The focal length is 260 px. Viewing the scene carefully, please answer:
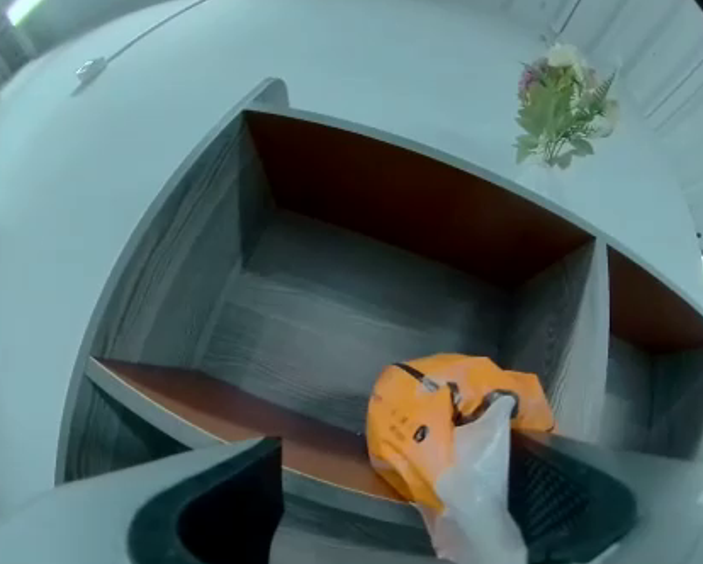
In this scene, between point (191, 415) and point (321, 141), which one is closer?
point (191, 415)

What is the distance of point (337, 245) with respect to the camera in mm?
286

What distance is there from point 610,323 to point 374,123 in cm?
45.0

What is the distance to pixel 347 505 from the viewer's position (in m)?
0.090

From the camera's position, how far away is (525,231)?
0.603 ft

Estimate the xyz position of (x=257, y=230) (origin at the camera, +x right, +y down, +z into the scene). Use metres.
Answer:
(-0.104, -0.058, 0.281)

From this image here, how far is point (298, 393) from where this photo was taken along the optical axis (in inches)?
9.04

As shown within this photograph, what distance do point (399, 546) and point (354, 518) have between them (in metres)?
0.056

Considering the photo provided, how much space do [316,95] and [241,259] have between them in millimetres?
337

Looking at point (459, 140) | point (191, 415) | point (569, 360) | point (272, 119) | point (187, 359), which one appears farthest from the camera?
point (459, 140)

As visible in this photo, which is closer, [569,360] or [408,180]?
[569,360]

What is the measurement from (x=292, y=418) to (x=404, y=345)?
127 mm

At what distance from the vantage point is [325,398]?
22.8 centimetres

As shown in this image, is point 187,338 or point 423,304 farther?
point 423,304

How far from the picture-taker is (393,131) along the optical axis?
37.7 centimetres

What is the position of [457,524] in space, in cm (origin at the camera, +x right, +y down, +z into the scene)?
(2.8, 6.8, 4.9)

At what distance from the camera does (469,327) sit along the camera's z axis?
0.253 metres

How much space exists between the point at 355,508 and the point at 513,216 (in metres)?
0.220

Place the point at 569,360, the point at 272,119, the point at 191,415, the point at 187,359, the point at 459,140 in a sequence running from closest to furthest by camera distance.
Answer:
the point at 191,415 → the point at 569,360 → the point at 272,119 → the point at 187,359 → the point at 459,140

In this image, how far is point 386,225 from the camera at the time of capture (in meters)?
0.259

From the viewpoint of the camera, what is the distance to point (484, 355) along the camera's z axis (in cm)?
24.2

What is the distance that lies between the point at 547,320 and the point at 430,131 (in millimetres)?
344

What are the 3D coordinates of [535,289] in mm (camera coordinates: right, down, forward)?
(183, 3, 218)
